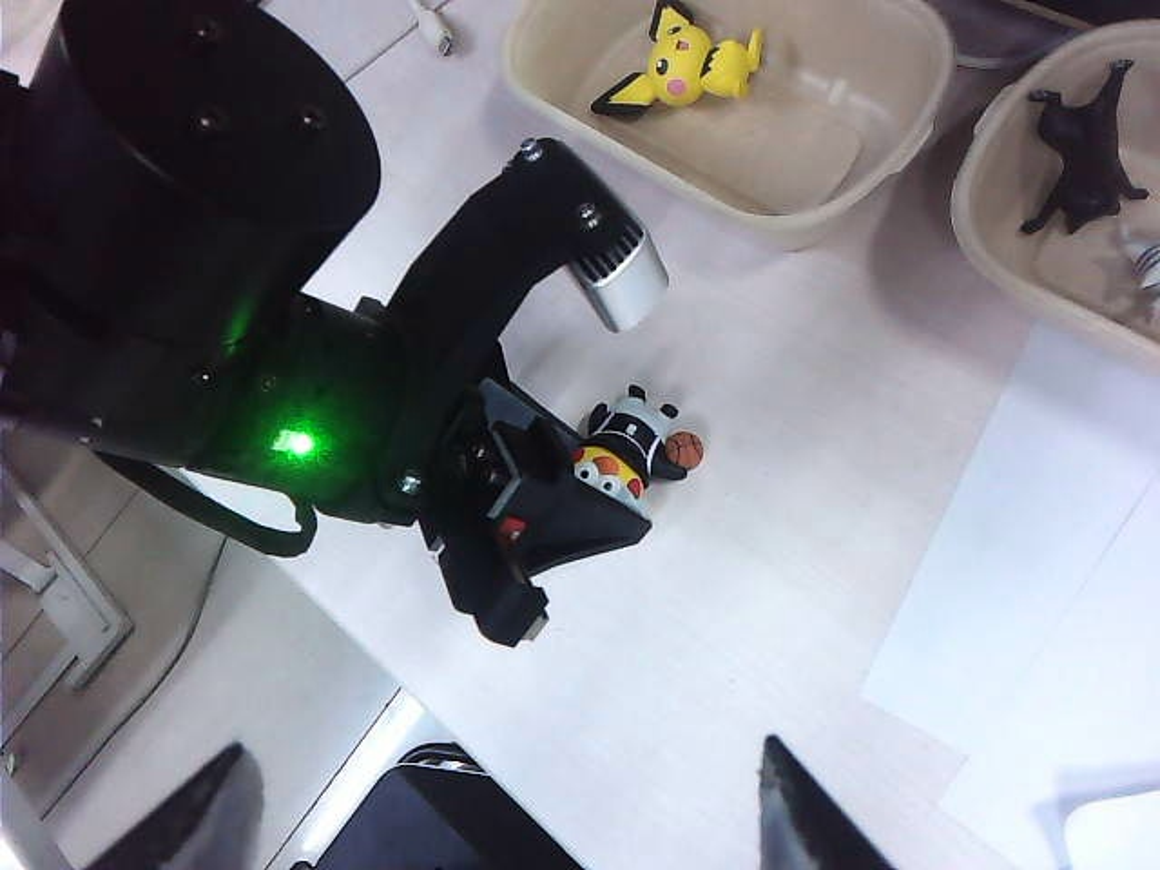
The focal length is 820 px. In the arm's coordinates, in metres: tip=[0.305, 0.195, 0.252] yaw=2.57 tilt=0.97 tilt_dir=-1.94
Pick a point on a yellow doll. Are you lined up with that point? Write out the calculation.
Yellow doll: at (686, 67)
Spot straight below the gripper: (749, 771)
Offset right in the picture ≈ -0.008 m
Offset up in the picture ≈ 0.286 m
Picture right, in the arm's axes = (cos(yaw), sin(yaw)) = (cos(2.57), sin(2.57)) = (-0.841, 0.541)
Picture up, in the arm's axes = (-sin(yaw), cos(yaw)) = (-0.541, -0.841)
Move = offset right × picture right + offset up × picture up = -0.008 × (-0.841, 0.541) + 0.286 × (-0.541, -0.841) = (-0.148, -0.245) m
New position = tip + move = (0.305, 0.195) + (-0.148, -0.245) = (0.157, -0.050) m
Distance to move = √((-0.148)² + (-0.245)²) = 0.286 m
Lined up (within 0.02 m)? 0.286 ≥ 0.02, so no
